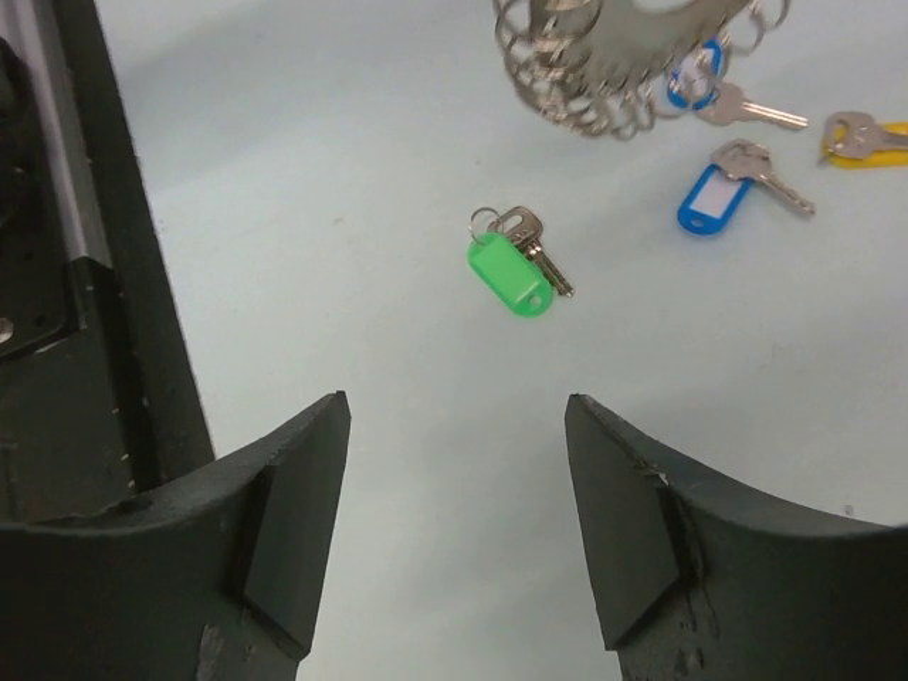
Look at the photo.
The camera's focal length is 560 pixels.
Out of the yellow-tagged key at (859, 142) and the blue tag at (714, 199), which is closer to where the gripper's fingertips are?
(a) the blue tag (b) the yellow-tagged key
a
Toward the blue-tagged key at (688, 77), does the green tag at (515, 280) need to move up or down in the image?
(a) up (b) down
a
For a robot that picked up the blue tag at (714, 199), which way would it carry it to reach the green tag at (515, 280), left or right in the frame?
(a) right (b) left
b
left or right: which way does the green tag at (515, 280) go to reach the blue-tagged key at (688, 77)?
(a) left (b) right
b
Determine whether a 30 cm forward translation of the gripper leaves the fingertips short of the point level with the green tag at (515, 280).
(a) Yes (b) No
b
